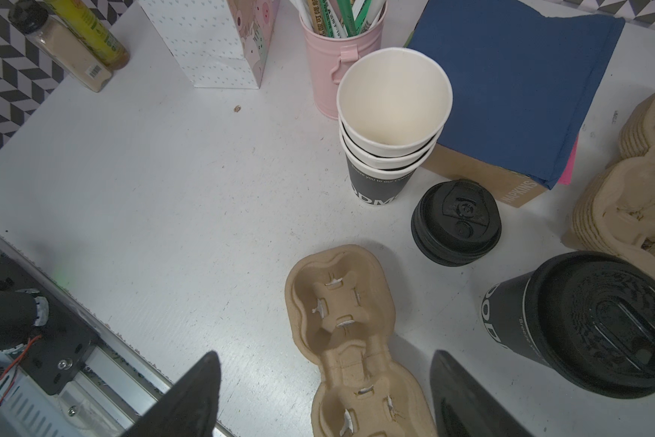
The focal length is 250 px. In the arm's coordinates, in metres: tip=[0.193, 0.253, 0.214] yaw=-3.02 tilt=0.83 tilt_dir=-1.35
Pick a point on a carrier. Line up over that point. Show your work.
Carrier: at (339, 327)
Where the gripper would land: (331, 339)
Offset right in the image ≈ 0.008 m
Offset up in the image ≈ 0.011 m
Image right, in the arm's axes = (cos(yaw), sin(yaw)) = (cos(-3.02), sin(-3.02)) = (-0.993, -0.121)
Image up, in the arm's axes = (-sin(yaw), cos(yaw)) = (0.121, -0.993)
Move = offset right · image right + offset up · image up = 0.008 · (-0.993, -0.121) + 0.011 · (0.121, -0.993) = (-0.007, -0.012) m
Goal = tip + move = (0.193, 0.253) + (-0.007, -0.012) = (0.186, 0.241) m
Length of the move = √((-0.007)² + (-0.012)²) = 0.014 m
Lined up before the move (within 0.02 m)? 0.014 < 0.02, so yes
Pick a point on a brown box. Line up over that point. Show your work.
Brown box: at (480, 170)
Where the gripper would land: (331, 339)
Offset right in the image ≈ 0.168 m
Offset up in the image ≈ 0.161 m
Image right, in the arm's axes = (cos(yaw), sin(yaw)) = (cos(-3.02), sin(-3.02)) = (-0.993, -0.121)
Image up, in the arm's axes = (-sin(yaw), cos(yaw)) = (0.121, -0.993)
Move = offset right · image right + offset up · image up = 0.168 · (-0.993, -0.121) + 0.161 · (0.121, -0.993) = (-0.147, -0.180) m
Goal = tip + move = (0.193, 0.253) + (-0.147, -0.180) = (0.046, 0.073) m
Length of the move = √((-0.147)² + (-0.180)²) = 0.232 m
Lined up before the move (within 0.02 m)? 0.232 ≥ 0.02, so no
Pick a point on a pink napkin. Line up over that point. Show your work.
Pink napkin: at (568, 167)
Where the gripper would land: (331, 339)
Offset right in the image ≈ 0.255 m
Offset up in the image ≈ 0.160 m
Image right, in the arm's axes = (cos(yaw), sin(yaw)) = (cos(-3.02), sin(-3.02)) = (-0.993, -0.121)
Image up, in the arm's axes = (-sin(yaw), cos(yaw)) = (0.121, -0.993)
Move = offset right · image right + offset up · image up = 0.255 · (-0.993, -0.121) + 0.160 · (0.121, -0.993) = (-0.234, -0.190) m
Goal = tip + move = (0.193, 0.253) + (-0.234, -0.190) = (-0.041, 0.063) m
Length of the move = √((-0.234)² + (-0.190)²) = 0.301 m
Lined up before the move (within 0.02 m)? 0.301 ≥ 0.02, so no
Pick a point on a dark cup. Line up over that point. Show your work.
Dark cup: at (578, 323)
Where the gripper would land: (331, 339)
Offset right in the image ≈ 0.160 m
Offset up in the image ≈ 0.016 m
Image right, in the arm's axes = (cos(yaw), sin(yaw)) = (cos(-3.02), sin(-3.02)) = (-0.993, -0.121)
Image up, in the arm's axes = (-sin(yaw), cos(yaw)) = (0.121, -0.993)
Move = offset right · image right + offset up · image up = 0.160 · (-0.993, -0.121) + 0.016 · (0.121, -0.993) = (-0.157, -0.035) m
Goal = tip + move = (0.193, 0.253) + (-0.157, -0.035) = (0.036, 0.218) m
Length of the move = √((-0.157)² + (-0.035)²) = 0.161 m
Lined up before the move (within 0.02 m)? 0.161 ≥ 0.02, so no
